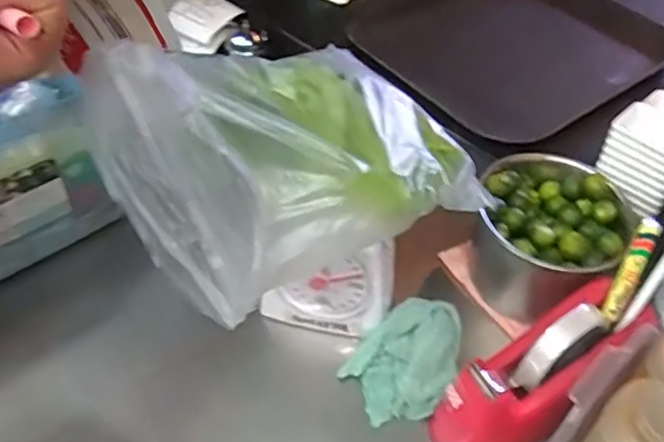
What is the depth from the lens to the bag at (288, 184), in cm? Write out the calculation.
Opposite edges: (153, 263), (443, 128)
Actual span across the view ≈ 23.4 cm
Span in the image = sqrt((443 - 153)^2 + (263 - 128)^2) = 320 px
Focal length ≈ 630 px
Distance from the camera = focal length * actual span / span in the image = 630 * 23.4 / 320 = 46.1 cm
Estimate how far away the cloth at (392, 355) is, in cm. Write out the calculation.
Opposite edges: (459, 315), (364, 409)
Actual span across the view ≈ 12.4 cm
Span in the image = sqrt((459 - 364)^2 + (409 - 315)^2) = 134 px
Distance from the camera = focal length * actual span / span in the image = 630 * 12.4 / 134 = 58.3 cm
